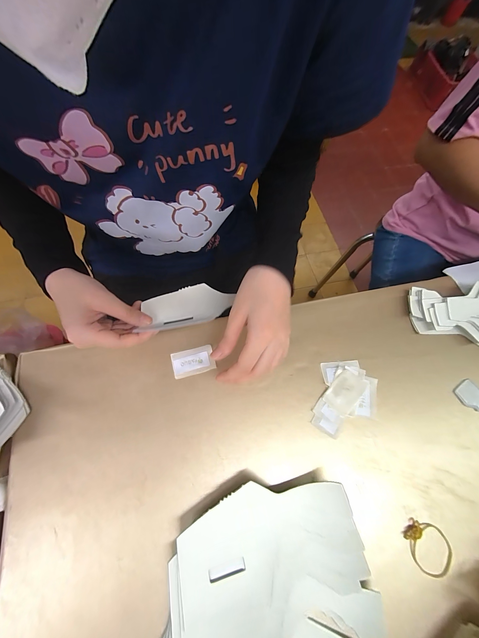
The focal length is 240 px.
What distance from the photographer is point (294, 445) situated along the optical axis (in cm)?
28.9

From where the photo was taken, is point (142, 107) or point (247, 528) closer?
point (142, 107)

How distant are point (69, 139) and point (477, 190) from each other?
59.8 centimetres

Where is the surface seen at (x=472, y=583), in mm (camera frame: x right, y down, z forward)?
(239, 272, 244)

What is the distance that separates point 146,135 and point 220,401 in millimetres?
293

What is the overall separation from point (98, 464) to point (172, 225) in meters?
0.29

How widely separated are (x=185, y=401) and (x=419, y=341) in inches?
13.67

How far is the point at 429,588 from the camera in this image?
0.24 metres

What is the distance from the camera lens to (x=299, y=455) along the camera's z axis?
28.6 cm

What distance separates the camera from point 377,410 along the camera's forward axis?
304 mm

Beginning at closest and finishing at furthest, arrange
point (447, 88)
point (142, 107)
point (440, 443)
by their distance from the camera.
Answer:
point (142, 107) → point (440, 443) → point (447, 88)

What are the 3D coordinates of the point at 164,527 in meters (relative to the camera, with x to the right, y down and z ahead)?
(-0.079, 0.220, 0.250)

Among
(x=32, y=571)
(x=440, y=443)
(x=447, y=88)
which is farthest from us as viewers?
(x=447, y=88)

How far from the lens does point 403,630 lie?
0.23 metres

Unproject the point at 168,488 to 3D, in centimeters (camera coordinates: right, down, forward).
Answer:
(-7.9, 18.8, 26.2)

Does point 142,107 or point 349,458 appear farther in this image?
point 349,458

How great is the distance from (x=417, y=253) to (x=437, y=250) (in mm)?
44

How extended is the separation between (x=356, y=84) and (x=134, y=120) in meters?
0.20

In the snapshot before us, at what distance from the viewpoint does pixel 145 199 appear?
25.1 centimetres

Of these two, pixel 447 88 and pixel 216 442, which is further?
pixel 447 88

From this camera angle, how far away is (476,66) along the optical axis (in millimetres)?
374

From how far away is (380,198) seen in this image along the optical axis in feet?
4.44

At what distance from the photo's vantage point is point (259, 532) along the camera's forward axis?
0.24m
